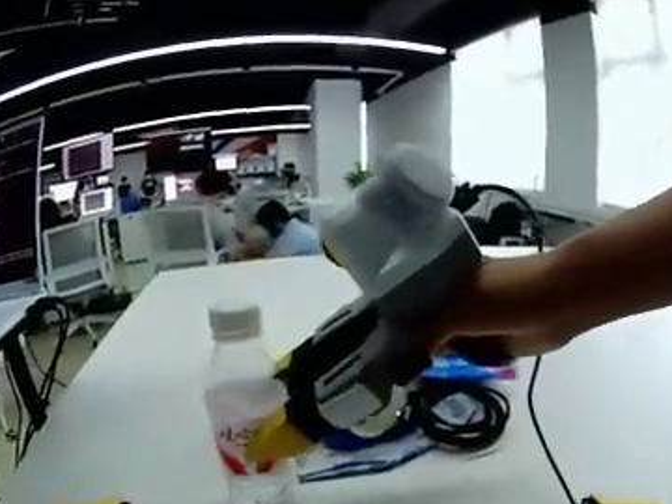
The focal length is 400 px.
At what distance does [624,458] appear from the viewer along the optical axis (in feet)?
0.92

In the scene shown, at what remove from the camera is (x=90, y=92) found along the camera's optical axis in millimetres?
4536

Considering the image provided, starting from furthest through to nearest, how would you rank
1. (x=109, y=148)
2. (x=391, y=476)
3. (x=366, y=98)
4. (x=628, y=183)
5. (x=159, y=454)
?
(x=366, y=98) → (x=109, y=148) → (x=628, y=183) → (x=159, y=454) → (x=391, y=476)

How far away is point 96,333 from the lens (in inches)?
105.96

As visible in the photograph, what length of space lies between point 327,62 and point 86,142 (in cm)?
344.9

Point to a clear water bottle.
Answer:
(239, 437)

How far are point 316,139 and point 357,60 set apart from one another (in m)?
1.32

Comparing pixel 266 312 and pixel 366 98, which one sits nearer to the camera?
pixel 266 312

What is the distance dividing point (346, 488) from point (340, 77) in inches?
242.59

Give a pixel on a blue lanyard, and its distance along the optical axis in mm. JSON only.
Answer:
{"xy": [363, 465], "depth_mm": 313}

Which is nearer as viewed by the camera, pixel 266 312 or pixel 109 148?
pixel 266 312

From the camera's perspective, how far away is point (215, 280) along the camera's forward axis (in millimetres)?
998

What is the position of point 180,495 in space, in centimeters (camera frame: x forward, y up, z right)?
(27.6, -20.4, -14.0)

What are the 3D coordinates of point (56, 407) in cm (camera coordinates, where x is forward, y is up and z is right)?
(40.6, -18.6, -38.2)

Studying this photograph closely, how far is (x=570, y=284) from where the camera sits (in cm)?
18.2

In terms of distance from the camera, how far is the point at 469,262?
200 mm

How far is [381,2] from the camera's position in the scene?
3550 mm

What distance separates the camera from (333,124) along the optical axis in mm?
5723

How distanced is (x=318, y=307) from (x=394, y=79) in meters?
5.98
